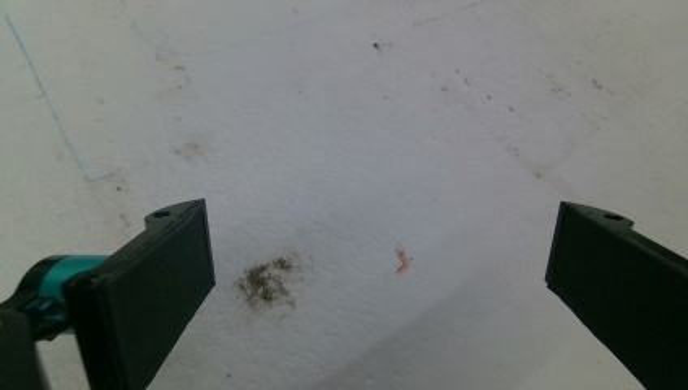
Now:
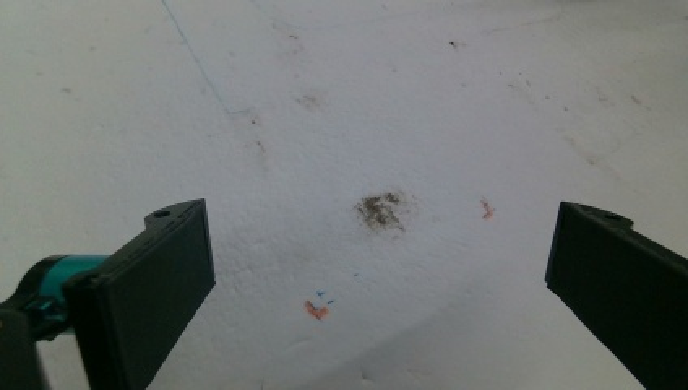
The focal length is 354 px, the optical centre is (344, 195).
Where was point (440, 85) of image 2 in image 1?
[356, 102]
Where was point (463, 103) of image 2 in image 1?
[383, 122]
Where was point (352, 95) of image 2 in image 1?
[246, 132]
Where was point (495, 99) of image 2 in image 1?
[424, 111]
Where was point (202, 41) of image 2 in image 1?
[65, 90]
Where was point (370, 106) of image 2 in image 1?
[266, 144]
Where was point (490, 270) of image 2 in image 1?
[402, 343]
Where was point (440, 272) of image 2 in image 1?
[337, 355]
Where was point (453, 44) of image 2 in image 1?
[376, 46]
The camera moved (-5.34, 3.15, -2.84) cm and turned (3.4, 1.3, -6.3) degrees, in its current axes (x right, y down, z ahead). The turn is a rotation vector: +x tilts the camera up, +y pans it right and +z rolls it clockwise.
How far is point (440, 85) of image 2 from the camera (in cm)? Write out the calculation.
Match in image 1: (356, 102)
Lens distortion: small
Corrected for the turn = (356, 102) rotated by (-3.4, -1.3, 6.3) degrees = (357, 126)
Disparity in x = 357 - 440 = -83 px
Pixels from centre = 357 - 344 = 13 px
Depth = (focal length * move right - pixels from centre * move ahead) / disparity = (354 * (-5.34) - 13 * (-2.84)) / (-83) = (-1890.36 - (-36.92)) / (-83) = -1853.44 / (-83) = 22.3 cm
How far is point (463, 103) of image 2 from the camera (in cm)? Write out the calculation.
Match in image 1: (383, 122)
Lens distortion: small
Corrected for the turn = (383, 122) rotated by (-3.4, -1.3, 6.3) degrees = (381, 148)
Disparity in x = 381 - 463 = -82 px
Pixels from centre = 381 - 344 = 37 px
Depth = (focal length * move right - pixels from centre * move ahead) / disparity = (354 * (-5.34) - 37 * (-2.84)) / (-82) = (-1890.36 - (-105.08)) / (-82) = -1785.28 / (-82) = 21.8 cm
